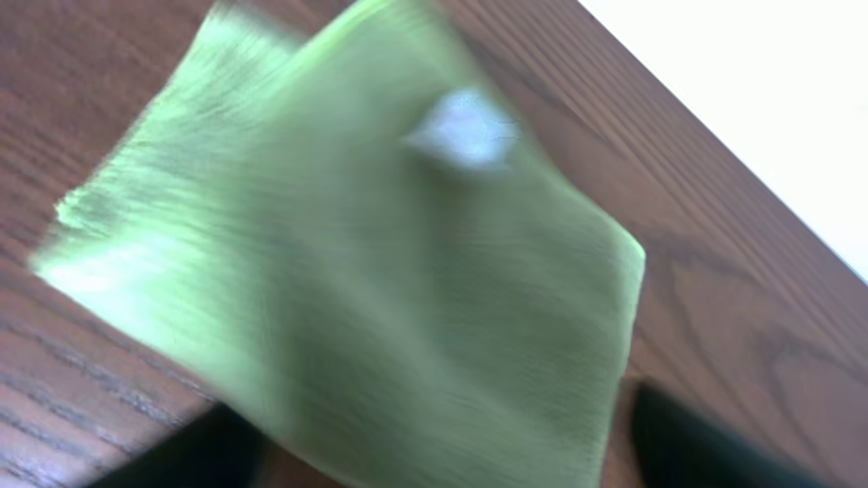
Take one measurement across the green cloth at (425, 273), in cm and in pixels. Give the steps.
Actual size ≈ 21.4 cm
Edge pixels: (163, 90), (612, 405)
Apparent size = √((612 - 163)² + (405 - 90)²) = 548 px
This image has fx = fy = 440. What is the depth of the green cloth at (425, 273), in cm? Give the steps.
Depth = focal length × actual size / apparent size = 440 × 21.4 / 548 = 17.2 cm
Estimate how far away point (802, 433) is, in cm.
23.8
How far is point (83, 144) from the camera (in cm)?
13.7
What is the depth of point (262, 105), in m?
0.16
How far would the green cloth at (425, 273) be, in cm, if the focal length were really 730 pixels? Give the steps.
Depth = focal length × actual size / apparent size = 730 × 21.4 / 548 = 28.5 cm
